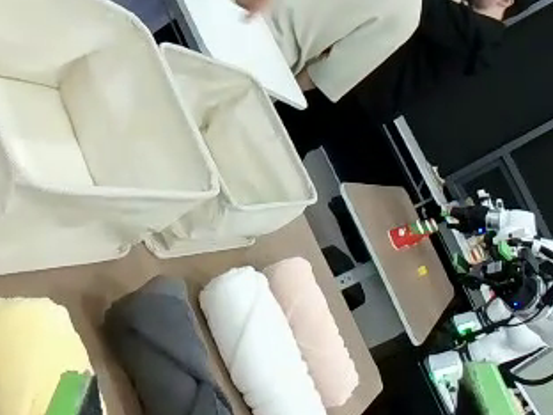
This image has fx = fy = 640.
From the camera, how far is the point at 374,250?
Looks like 81.5 inches.
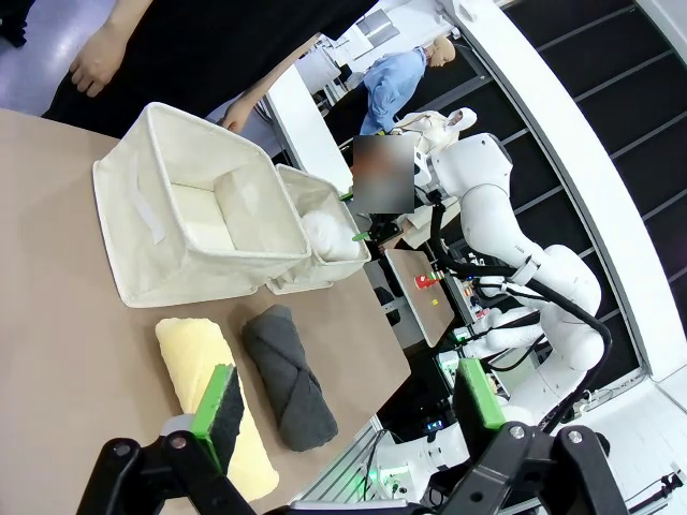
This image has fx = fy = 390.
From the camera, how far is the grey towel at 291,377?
Looks like 20.6 inches.
